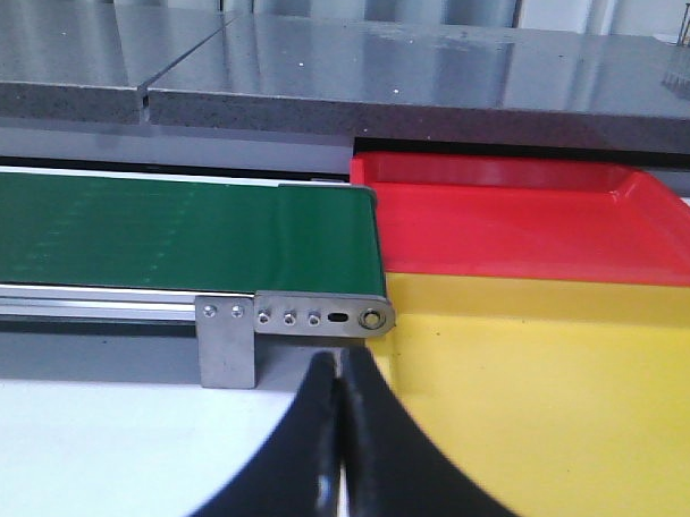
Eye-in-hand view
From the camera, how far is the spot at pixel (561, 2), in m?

~1.145 m.

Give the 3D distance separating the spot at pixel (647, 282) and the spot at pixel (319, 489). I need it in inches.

~16.4 in.

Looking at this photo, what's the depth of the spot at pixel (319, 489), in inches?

~2.7 in.

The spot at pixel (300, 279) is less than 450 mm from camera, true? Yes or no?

Yes.

